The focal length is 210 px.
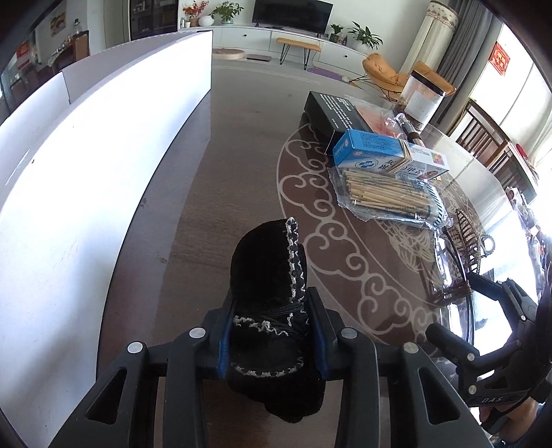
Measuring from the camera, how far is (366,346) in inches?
2.61

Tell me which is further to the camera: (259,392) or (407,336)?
(407,336)

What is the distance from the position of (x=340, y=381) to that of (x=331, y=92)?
41.6 centimetres

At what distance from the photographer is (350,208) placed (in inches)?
6.77

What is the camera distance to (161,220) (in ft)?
0.47

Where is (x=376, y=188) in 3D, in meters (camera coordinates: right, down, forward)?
(0.098, -0.047, 0.177)

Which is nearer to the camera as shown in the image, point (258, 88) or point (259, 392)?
point (259, 392)

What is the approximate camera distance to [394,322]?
0.13 meters

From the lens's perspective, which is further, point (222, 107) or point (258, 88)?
point (258, 88)

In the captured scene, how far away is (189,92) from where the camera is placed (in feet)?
0.61

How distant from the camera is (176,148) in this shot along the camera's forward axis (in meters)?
0.18

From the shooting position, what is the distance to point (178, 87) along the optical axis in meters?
0.15

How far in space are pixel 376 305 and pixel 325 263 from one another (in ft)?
0.17

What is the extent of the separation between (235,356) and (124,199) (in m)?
0.13

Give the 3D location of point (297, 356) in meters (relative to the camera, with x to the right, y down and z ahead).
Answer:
(0.011, 0.051, 0.081)

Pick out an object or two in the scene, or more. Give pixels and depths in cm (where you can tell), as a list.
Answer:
- long white box (86, 165)
- black scrunchie (265, 272): 10.1 cm

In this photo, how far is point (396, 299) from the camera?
143 mm

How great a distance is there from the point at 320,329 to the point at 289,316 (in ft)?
0.06
